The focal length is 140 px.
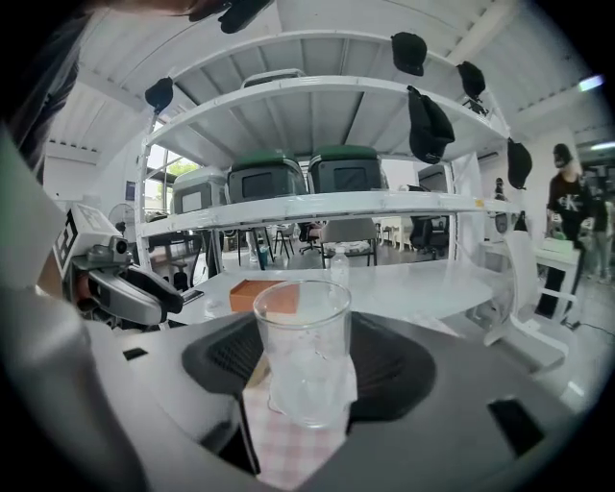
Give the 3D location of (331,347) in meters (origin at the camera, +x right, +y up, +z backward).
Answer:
(0.013, -0.063, -0.076)

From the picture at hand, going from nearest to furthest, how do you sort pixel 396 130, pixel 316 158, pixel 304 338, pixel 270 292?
pixel 304 338
pixel 270 292
pixel 316 158
pixel 396 130

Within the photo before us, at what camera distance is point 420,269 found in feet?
2.670

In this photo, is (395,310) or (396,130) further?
(396,130)

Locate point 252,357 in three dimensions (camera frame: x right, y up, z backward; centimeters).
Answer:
(-3.5, -7.2, -7.3)

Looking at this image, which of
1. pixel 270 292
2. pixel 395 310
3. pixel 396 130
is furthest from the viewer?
pixel 396 130

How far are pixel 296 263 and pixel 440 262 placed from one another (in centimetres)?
244.5

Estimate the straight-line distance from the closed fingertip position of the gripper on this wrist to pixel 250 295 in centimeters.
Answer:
44.4

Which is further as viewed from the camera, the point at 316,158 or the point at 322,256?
the point at 322,256

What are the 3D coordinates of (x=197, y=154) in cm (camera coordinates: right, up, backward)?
(-64.5, 51.5, -63.8)

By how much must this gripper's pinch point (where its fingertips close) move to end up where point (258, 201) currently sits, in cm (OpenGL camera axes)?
(-13.0, 16.6, -26.5)

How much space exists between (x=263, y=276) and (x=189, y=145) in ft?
2.838

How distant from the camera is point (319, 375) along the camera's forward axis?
0.254 ft

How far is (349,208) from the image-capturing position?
365mm

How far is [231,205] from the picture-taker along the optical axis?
0.375 metres

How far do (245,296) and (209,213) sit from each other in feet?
0.992

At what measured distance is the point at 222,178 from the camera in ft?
1.886

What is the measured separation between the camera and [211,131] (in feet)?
1.637

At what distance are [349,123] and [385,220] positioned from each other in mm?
3436

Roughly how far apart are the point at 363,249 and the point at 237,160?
107.6 centimetres

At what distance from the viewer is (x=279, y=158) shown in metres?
0.458

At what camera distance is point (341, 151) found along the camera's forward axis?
0.490 metres

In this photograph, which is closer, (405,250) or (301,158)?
(301,158)

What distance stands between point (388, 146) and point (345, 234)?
2.269 feet

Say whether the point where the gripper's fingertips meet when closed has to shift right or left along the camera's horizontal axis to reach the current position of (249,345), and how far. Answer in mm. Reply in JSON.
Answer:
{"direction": "left", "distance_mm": 29}

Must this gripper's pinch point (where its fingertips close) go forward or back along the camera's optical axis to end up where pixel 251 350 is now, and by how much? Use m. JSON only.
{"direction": "back", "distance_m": 0.032}

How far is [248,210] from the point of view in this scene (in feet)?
1.231
